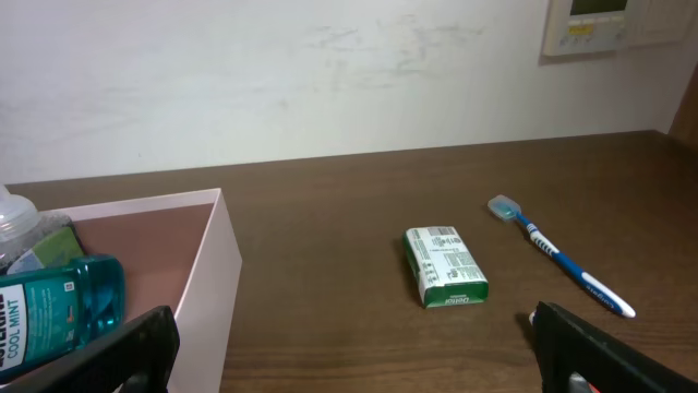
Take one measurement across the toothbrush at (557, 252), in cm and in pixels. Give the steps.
Physical size ≈ 18.5 cm
Endpoints: (494, 199), (633, 316)
Size in the image = √((633 − 494)² + (316 − 199)²) = 182 px
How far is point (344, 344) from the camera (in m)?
0.287
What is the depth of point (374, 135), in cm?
61.9
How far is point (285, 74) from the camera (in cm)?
56.3
